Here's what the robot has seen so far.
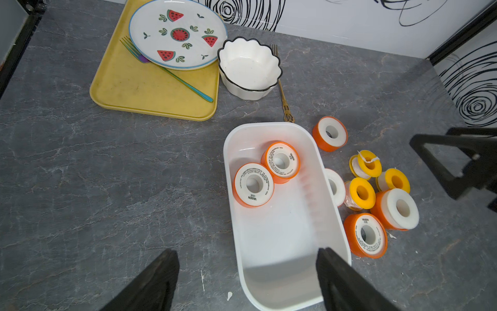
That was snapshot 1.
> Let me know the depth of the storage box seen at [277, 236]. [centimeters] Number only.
30
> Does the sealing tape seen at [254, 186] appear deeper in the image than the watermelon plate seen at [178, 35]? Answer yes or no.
No.
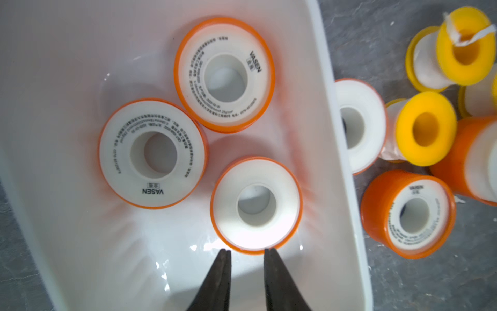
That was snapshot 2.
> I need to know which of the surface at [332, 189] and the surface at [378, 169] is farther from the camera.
surface at [378, 169]
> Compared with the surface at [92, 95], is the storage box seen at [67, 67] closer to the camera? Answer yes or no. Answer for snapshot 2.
Yes.
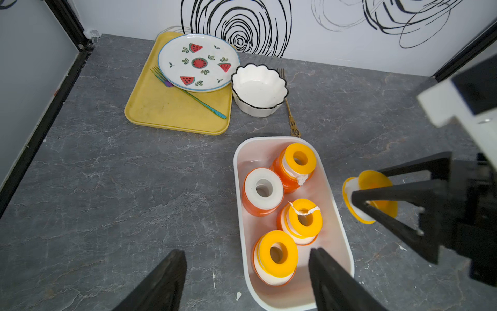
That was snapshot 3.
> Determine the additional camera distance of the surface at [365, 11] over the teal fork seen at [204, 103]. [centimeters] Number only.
7
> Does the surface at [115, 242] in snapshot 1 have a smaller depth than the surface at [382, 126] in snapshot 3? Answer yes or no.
Yes.
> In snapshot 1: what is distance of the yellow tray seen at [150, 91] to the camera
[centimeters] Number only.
34
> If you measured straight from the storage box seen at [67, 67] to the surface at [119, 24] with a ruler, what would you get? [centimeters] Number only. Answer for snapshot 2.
4
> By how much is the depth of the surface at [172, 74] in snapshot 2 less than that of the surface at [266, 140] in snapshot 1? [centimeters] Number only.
19
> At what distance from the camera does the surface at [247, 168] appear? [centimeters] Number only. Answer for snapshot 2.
13
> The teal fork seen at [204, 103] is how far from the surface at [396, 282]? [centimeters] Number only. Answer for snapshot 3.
51
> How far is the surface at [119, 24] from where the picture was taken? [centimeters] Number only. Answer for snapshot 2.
11
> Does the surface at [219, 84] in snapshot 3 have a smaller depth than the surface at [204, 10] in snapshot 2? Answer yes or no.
No.
